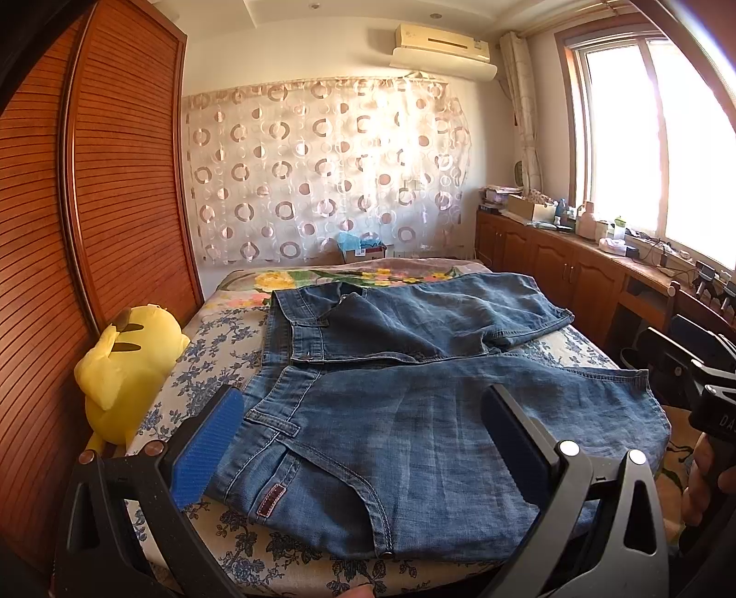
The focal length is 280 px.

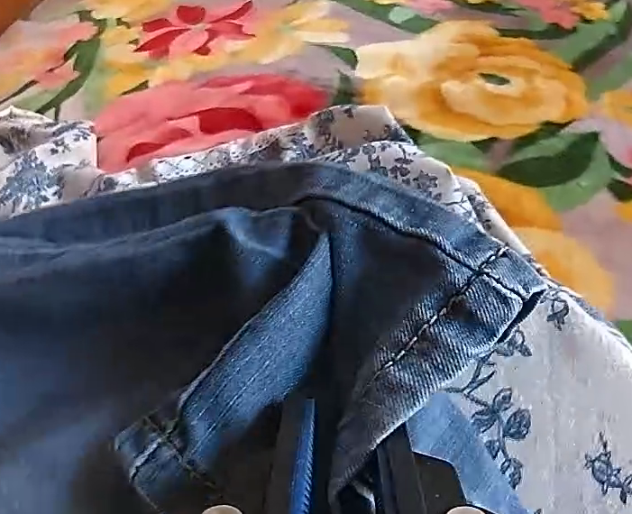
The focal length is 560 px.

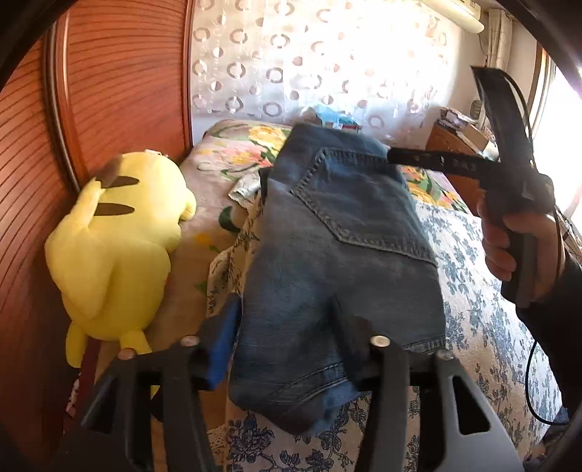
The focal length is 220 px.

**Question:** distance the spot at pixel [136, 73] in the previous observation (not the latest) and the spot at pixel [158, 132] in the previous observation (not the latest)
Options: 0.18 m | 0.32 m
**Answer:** 0.18 m

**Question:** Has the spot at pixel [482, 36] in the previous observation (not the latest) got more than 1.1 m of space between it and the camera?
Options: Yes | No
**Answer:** No

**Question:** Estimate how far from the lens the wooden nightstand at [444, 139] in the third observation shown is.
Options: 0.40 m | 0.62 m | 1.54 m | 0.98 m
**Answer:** 1.54 m

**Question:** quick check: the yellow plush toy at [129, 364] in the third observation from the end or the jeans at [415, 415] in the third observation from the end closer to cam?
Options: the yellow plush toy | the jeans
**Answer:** the jeans

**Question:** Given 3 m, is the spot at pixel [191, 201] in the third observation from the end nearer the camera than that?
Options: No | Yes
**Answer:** Yes

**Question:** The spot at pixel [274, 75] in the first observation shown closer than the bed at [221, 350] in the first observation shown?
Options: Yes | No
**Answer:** No

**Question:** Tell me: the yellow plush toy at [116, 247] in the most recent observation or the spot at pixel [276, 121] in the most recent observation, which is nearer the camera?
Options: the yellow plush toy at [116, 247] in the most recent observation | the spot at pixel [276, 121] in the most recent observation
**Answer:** the yellow plush toy at [116, 247] in the most recent observation

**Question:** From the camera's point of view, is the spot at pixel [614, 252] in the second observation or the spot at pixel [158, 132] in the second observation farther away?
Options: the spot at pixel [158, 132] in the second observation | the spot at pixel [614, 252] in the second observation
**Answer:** the spot at pixel [158, 132] in the second observation

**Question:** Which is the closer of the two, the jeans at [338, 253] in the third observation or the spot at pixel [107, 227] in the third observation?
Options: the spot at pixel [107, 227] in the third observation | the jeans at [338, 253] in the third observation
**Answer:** the jeans at [338, 253] in the third observation

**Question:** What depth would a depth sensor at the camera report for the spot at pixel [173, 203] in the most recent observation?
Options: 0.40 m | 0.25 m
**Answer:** 0.40 m

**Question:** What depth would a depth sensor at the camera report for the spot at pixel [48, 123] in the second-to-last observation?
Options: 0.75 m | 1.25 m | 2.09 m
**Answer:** 0.75 m

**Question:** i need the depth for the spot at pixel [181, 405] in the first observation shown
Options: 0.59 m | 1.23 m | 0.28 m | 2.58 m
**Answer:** 0.28 m

